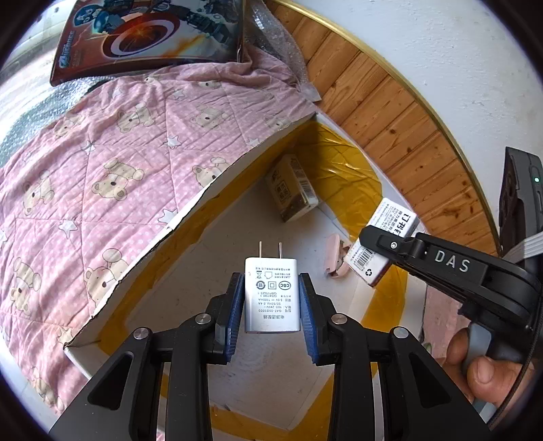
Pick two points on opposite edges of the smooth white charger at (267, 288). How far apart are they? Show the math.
Physical size ~ 2.9 cm
Opposite edges: (244, 289), (298, 288)
Size in pixels = sqrt((298 - 244)**2 + (289 - 288)**2) = 54 px
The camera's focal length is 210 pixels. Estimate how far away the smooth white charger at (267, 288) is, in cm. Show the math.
Depth = focal length * physical size / size in pixels = 210 * 2.9 / 54 = 11.3 cm
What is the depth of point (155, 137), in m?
0.248
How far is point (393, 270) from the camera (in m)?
0.250
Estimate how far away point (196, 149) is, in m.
0.270
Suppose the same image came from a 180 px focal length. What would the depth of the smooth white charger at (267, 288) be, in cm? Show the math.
Depth = focal length * physical size / size in pixels = 180 * 2.9 / 54 = 9.7 cm
